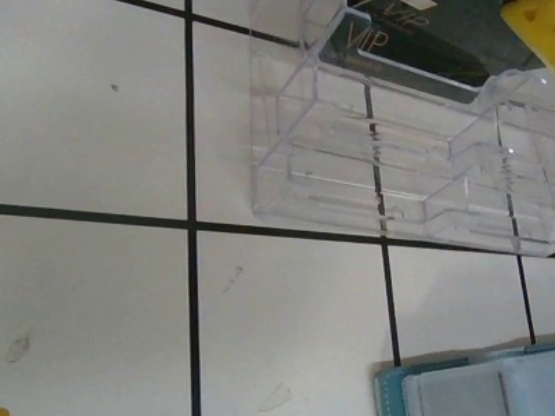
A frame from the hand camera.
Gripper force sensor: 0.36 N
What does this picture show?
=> It shows a clear tiered holder with dark 'VIP' cards on a white tiled surface, with part of a teal-edged item in the lower right corner.
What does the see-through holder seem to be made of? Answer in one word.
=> Plastic
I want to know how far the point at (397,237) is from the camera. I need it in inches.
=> 10.8 in
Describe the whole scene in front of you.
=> A clear, tiered holder sits on a white tiled surface with dark lines between the tiles, and dark cards marked 'VIP' are in its back section. Part of a light blue item with a teal edge shows at the bottom right, and there are bits of yellow at the edges of the view. A few faint smudges mark the tiles.
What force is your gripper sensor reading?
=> 0.36 N
